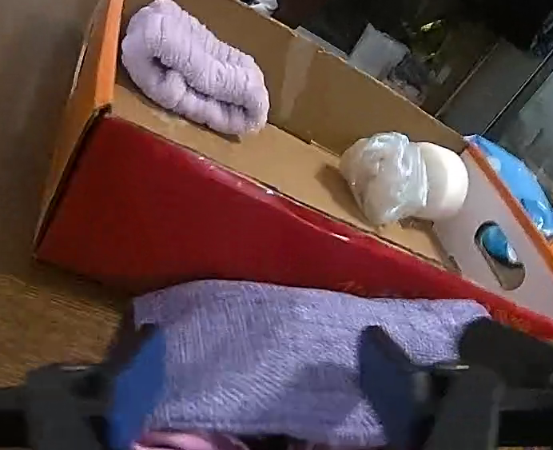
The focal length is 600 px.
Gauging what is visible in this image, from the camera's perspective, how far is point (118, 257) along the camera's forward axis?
0.217 meters

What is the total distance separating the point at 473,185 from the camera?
47.8 cm

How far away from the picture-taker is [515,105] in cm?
235.0

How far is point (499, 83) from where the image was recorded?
330.9 centimetres

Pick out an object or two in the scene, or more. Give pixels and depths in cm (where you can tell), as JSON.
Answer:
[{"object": "rolled lilac towel", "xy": [192, 72], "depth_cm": 35.5}, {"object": "white roll", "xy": [444, 180], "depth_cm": 44.6}, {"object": "red cardboard box", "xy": [188, 220], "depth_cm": 20.8}, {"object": "purple cloth", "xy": [284, 364]}]

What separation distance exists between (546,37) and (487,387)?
140.96 inches

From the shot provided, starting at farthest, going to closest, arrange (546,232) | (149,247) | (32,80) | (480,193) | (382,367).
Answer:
(546,232)
(480,193)
(32,80)
(149,247)
(382,367)

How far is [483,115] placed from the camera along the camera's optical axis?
3.273 metres

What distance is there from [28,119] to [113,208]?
4.23 inches

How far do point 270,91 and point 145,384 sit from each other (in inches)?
13.45

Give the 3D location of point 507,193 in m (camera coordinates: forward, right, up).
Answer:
(0.449, 0.183, 0.023)

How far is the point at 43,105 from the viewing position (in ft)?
0.942

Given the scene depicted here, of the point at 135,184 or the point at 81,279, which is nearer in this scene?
the point at 135,184

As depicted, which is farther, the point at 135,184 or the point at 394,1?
the point at 394,1

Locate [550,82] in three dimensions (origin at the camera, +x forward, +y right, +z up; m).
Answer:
(2.282, 1.156, 0.586)

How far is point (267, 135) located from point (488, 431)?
0.353 meters

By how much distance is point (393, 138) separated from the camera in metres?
0.412

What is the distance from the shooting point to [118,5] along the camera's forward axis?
10.22 inches
